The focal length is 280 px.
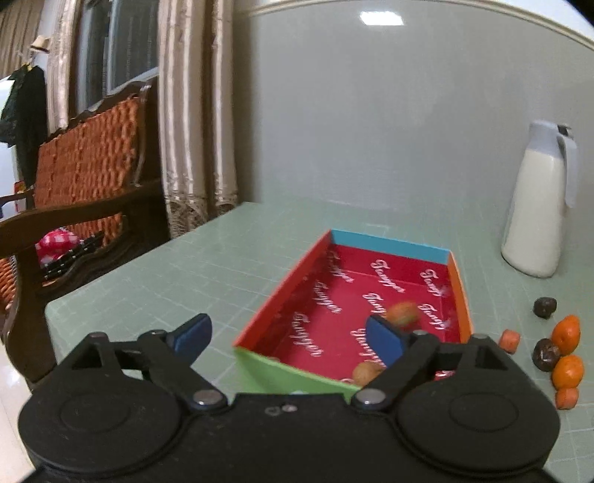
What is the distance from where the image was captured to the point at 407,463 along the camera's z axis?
3.8cm

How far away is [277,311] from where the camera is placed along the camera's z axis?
23.3cm

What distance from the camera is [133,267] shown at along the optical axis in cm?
37.7

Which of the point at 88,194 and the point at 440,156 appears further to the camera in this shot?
the point at 88,194

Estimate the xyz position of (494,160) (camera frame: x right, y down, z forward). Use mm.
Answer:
(407, -182, 425)

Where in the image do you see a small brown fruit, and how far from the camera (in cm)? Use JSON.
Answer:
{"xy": [367, 372], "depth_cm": 18.9}

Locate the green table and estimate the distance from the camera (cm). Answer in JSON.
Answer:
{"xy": [208, 275], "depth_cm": 36.5}

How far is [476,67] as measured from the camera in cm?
36.8

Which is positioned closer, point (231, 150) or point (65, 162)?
point (231, 150)

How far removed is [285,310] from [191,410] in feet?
0.647

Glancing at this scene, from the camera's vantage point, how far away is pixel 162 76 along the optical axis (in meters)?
0.555

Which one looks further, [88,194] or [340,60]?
[88,194]

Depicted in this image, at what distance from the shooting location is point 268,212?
2.022 feet

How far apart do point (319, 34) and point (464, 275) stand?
22.81 inches

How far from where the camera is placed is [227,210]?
2.236 feet

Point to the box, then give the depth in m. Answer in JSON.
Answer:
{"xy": [390, 245], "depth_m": 0.335}

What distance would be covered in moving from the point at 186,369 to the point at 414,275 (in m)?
0.325

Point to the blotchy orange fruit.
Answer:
[402, 314]

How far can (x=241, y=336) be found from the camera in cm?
17.8

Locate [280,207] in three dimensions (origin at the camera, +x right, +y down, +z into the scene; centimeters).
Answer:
(-2.7, -10.3, 65.1)

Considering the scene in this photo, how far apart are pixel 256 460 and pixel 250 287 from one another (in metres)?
0.301
